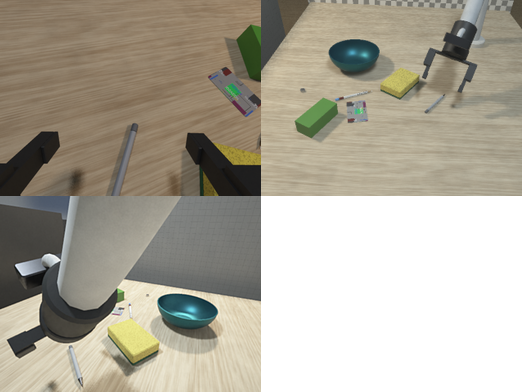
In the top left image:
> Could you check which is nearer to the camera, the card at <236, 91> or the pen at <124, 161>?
Of the card at <236, 91> and the pen at <124, 161>, the lower depth value goes to the pen.
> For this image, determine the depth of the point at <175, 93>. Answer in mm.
Relative to the camera, the point at <175, 93> sits at a depth of 232 millimeters.
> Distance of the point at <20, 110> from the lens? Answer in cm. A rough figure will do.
From the viewpoint of this photo, the point at <20, 110> is 18 centimeters away.
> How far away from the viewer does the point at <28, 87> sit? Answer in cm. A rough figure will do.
Relative to the camera, the point at <28, 87> sits at a depth of 20 centimeters.
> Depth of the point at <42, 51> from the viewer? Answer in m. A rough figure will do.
The point at <42, 51> is at a depth of 0.23 meters.
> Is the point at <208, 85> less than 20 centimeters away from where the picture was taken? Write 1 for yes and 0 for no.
0
